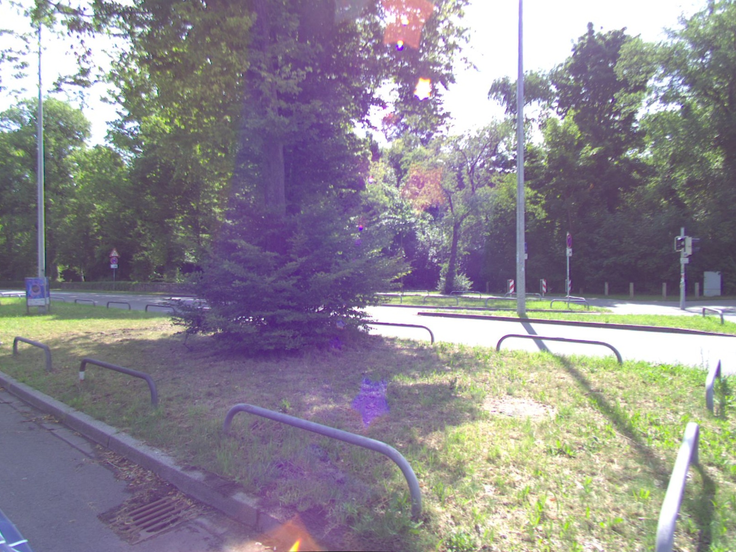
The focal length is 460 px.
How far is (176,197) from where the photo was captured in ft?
105

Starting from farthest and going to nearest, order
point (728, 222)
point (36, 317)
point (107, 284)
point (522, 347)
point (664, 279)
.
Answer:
point (107, 284), point (664, 279), point (728, 222), point (36, 317), point (522, 347)

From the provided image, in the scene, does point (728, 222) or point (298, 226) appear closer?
point (298, 226)

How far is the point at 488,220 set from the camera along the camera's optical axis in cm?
2993

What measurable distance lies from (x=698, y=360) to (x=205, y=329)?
7.96 m

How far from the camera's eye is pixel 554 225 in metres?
32.5

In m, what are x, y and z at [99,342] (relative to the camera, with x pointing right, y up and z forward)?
(-5.04, -1.22, 8.37)

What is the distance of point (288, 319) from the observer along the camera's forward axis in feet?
21.2

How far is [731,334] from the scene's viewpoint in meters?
10.4

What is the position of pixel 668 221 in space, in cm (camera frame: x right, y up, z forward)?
(1785, 319, 2833)

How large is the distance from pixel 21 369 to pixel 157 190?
27.4 meters

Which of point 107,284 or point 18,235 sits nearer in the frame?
point 107,284

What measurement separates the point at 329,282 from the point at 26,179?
228ft

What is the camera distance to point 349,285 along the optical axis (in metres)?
7.74

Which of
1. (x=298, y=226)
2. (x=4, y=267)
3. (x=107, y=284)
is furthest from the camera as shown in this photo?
(x=4, y=267)

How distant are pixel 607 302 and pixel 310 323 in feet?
69.3

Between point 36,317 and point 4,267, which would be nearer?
point 36,317

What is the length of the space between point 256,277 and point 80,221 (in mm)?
51547

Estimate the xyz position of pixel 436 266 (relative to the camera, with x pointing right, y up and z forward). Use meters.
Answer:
(5.87, 0.81, 40.17)

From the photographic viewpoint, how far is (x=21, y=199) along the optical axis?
48823 mm

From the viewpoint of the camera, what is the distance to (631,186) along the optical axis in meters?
37.5

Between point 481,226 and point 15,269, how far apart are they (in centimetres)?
6467

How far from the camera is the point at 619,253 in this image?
29.8 meters
